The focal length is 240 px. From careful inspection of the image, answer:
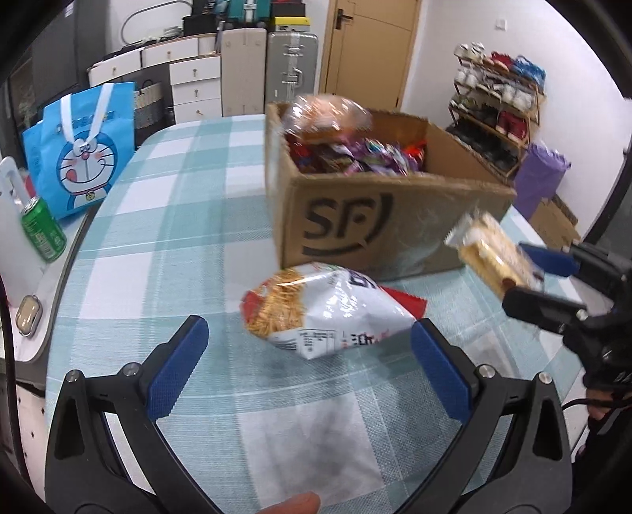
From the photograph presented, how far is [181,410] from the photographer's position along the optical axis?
149mm

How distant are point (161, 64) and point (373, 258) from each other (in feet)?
7.687

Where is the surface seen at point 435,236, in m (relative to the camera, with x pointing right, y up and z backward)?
(0.124, 0.011, -0.215)

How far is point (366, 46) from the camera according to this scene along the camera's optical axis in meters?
2.129

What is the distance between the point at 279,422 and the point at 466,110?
2519 mm

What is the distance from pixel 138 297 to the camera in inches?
8.44

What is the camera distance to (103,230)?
273mm

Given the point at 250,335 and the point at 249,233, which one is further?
the point at 249,233

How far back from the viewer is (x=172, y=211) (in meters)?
0.313

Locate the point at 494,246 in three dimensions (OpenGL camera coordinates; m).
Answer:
(0.136, 0.001, -0.140)

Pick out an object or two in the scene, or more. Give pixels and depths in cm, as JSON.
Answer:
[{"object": "noodle snack bag", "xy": [316, 308], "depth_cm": 15.8}]

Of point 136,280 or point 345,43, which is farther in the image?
point 345,43

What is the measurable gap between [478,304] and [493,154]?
2087 mm

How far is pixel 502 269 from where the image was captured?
0.430 feet

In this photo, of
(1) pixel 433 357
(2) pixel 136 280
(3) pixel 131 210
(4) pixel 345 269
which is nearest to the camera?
(1) pixel 433 357

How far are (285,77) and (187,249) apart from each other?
84.71 inches

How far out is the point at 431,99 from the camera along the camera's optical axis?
2.332m

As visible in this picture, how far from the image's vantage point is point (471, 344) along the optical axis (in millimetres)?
212
